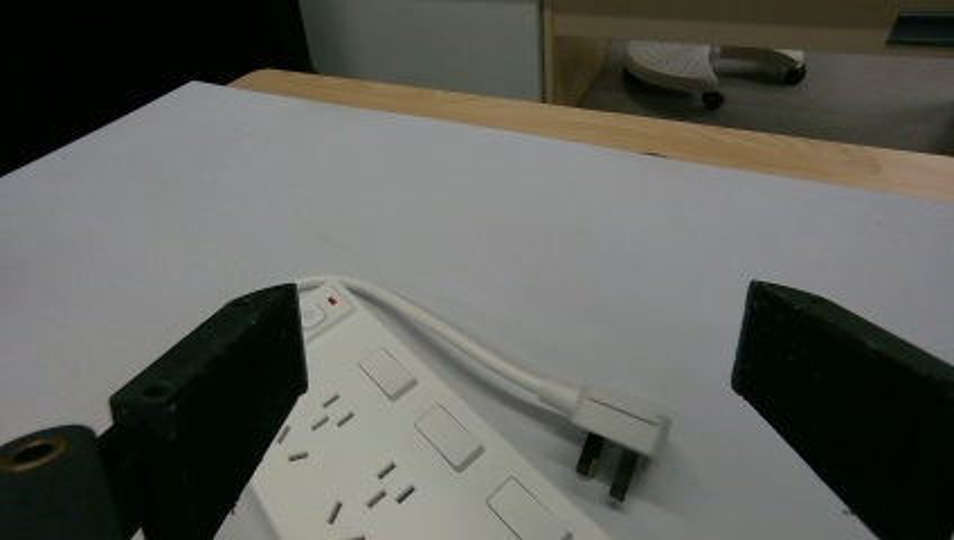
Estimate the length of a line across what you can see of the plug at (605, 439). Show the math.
Actual size ≈ 3.7 cm
Opposite edges: (582, 473), (635, 398)
Size in the image = √((635 - 582)² + (473 - 398)²) = 92 px
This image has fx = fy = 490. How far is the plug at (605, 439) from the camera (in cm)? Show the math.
Distance = focal length × actual size / size in the image = 490 × 3.7 / 92 = 19.7 cm
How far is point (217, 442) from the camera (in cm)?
6.7
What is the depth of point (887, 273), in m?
0.266
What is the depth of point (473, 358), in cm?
23.3
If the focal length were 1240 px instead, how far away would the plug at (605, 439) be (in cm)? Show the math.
Distance = focal length × actual size / size in the image = 1240 × 3.7 / 92 = 49.9 cm
